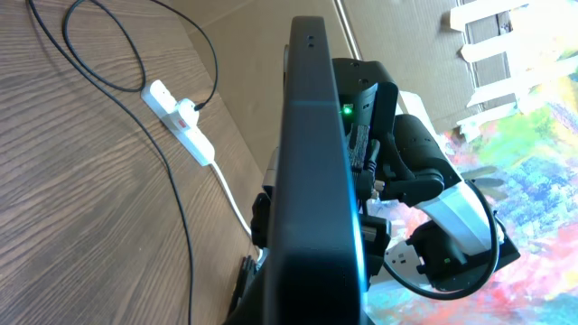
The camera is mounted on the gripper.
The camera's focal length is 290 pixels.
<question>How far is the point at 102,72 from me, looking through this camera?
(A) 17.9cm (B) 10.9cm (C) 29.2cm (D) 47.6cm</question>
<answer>D</answer>
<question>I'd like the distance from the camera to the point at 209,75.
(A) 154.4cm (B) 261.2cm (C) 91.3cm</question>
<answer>C</answer>
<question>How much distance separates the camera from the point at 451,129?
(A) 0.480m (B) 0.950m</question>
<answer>B</answer>
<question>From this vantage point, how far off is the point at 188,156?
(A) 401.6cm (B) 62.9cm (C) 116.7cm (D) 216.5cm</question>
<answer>B</answer>
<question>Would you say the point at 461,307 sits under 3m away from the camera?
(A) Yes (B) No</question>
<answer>A</answer>
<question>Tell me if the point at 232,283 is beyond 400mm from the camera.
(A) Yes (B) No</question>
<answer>A</answer>
